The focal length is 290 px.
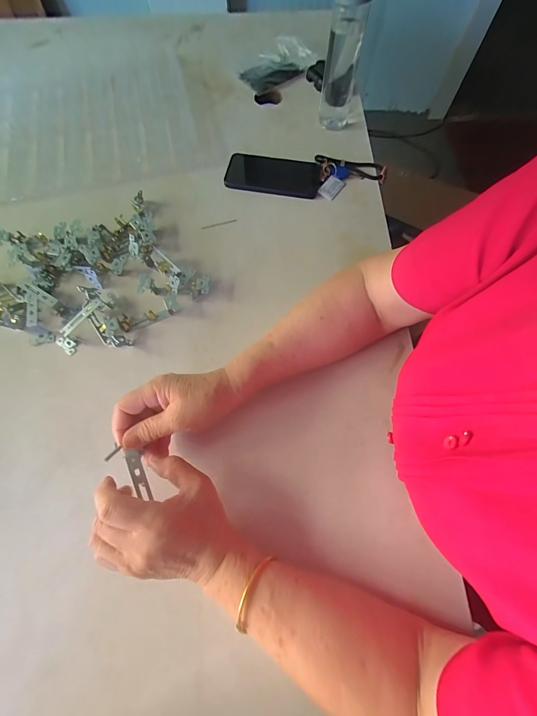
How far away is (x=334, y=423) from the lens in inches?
14.86

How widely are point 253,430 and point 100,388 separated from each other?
0.221 m

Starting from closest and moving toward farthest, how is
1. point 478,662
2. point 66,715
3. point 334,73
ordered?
point 478,662, point 66,715, point 334,73

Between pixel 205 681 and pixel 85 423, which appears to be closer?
pixel 205 681

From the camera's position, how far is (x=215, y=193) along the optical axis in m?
0.524

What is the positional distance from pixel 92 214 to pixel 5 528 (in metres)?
0.468

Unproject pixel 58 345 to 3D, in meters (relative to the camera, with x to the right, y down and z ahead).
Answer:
(-0.301, -0.017, 0.420)

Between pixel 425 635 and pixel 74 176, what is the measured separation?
80.7 centimetres

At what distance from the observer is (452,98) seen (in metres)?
1.742

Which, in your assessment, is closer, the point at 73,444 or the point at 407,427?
the point at 407,427

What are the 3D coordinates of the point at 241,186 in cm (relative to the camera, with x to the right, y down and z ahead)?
(-4.7, -30.6, 52.4)

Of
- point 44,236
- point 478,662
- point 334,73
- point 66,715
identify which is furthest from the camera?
point 334,73

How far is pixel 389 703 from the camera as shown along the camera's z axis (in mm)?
234

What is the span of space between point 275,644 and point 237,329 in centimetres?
34.4

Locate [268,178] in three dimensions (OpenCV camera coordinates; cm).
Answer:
(0.0, -34.2, 56.0)

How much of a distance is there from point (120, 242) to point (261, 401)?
353 mm

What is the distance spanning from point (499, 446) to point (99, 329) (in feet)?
1.534

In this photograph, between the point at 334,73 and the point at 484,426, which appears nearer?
the point at 484,426

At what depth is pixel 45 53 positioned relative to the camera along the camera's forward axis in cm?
62.9

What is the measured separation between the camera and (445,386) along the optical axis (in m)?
0.249

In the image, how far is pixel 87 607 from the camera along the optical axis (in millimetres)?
317

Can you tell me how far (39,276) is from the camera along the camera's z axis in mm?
448

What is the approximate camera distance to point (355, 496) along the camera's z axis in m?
0.353
